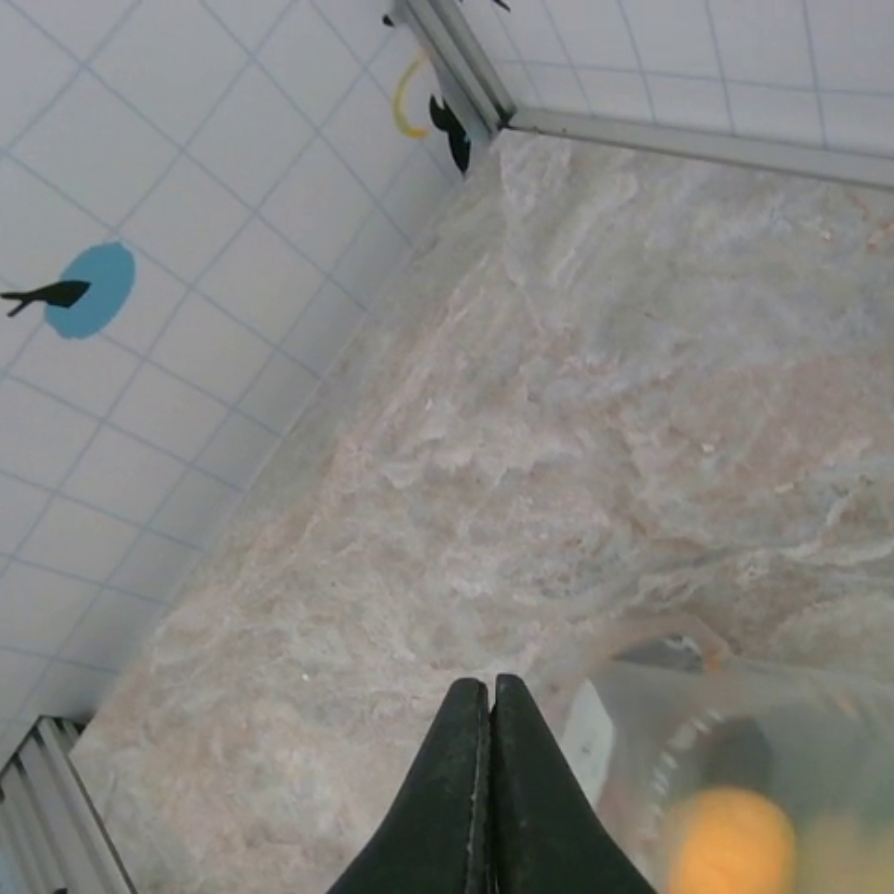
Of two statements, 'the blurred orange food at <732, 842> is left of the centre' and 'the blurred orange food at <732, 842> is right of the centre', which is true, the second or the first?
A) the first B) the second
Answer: B
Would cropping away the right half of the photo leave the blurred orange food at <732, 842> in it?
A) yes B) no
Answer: B
